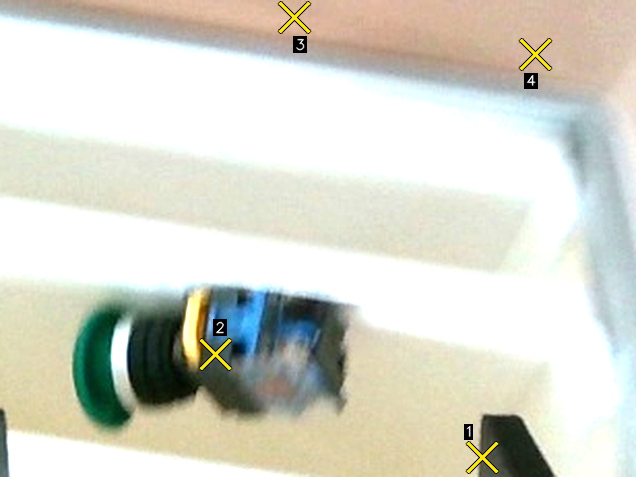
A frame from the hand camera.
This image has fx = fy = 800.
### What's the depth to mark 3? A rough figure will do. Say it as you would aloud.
twenty-seven centimetres

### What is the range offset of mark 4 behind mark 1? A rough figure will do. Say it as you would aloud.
twelve centimetres

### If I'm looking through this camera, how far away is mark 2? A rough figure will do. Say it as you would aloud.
twenty-three centimetres

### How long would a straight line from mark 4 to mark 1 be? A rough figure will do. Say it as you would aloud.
sixteen centimetres

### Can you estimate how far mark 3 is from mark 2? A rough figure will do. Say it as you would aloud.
twelve centimetres

